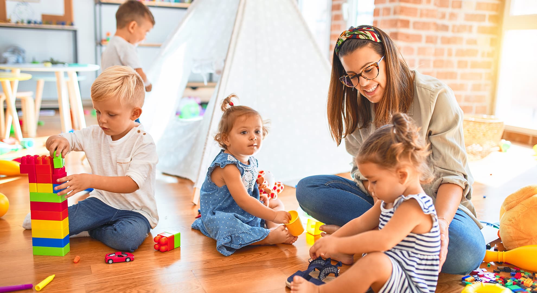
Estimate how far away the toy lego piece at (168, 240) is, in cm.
142.8
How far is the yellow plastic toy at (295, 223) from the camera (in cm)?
146.0
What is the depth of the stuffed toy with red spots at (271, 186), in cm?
173.3
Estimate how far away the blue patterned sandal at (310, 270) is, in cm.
122.1
